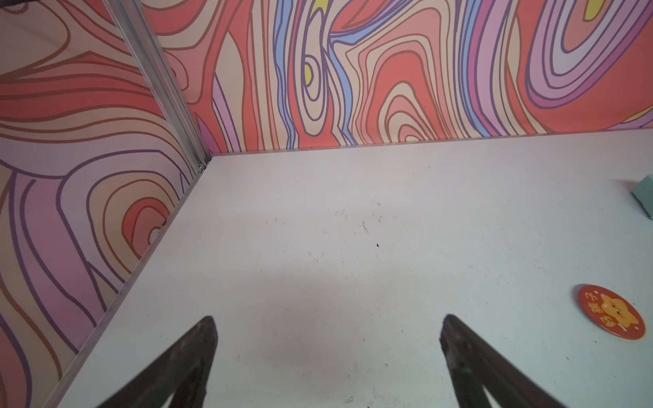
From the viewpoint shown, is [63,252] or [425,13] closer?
[63,252]

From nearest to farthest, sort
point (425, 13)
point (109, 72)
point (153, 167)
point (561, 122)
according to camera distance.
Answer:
1. point (109, 72)
2. point (425, 13)
3. point (153, 167)
4. point (561, 122)

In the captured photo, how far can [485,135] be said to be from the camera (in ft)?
1.67

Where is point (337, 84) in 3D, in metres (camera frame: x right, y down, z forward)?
(0.018, -0.214, 0.450)

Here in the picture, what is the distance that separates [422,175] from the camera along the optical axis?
15.94 inches

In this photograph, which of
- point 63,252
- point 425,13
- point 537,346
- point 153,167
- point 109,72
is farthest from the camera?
point 153,167

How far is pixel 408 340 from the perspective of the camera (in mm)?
228

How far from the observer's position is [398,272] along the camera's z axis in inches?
11.02

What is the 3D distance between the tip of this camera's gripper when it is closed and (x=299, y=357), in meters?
0.16

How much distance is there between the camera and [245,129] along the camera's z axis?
1.657ft

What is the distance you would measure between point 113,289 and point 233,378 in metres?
0.25

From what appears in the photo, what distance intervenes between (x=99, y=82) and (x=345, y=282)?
43.5 centimetres

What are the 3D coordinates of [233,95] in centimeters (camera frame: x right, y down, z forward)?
(-19.3, -20.0, 46.2)

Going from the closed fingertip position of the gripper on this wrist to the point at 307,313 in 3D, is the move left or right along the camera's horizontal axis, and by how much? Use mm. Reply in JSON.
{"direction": "left", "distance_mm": 22}

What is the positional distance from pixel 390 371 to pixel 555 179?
0.40 meters

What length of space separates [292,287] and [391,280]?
0.390 ft

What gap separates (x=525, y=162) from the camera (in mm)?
411

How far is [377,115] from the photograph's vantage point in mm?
484

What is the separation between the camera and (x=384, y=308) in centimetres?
25.1

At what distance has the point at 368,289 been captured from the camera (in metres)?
0.27

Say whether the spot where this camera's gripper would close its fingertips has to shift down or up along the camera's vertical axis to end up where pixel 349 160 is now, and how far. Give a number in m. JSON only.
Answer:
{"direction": "up", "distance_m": 0.126}

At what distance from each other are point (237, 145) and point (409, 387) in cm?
51.2

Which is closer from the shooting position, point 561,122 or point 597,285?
point 597,285

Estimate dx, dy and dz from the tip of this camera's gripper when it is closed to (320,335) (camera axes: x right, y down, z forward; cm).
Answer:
(-0.8, 8.0, 14.3)

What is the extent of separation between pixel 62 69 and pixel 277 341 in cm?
40.5

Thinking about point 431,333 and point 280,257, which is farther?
point 280,257

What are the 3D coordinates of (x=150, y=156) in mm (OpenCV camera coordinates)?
(-320, -75, 410)
